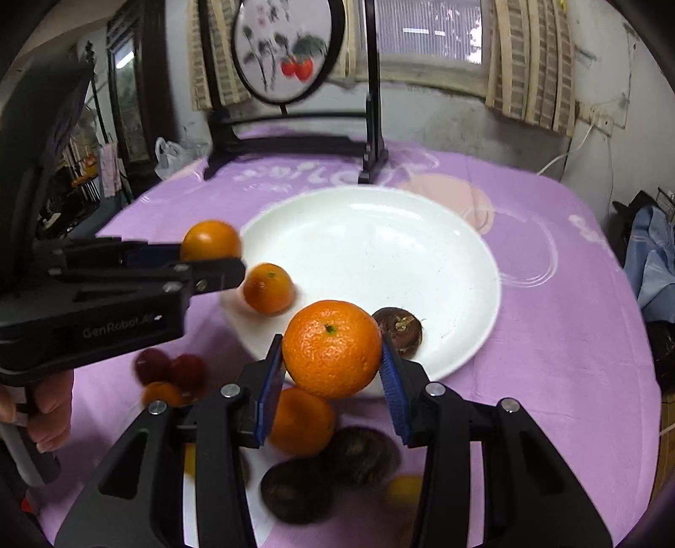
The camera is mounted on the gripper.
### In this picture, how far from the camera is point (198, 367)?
I'd say 6.7 inches.

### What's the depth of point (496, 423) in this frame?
I'd estimate 2.3 inches.

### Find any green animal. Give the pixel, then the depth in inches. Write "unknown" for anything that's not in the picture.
unknown

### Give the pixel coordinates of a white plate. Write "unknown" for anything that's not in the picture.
(422, 261)

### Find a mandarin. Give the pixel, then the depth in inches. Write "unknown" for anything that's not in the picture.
(332, 349), 3.8 inches

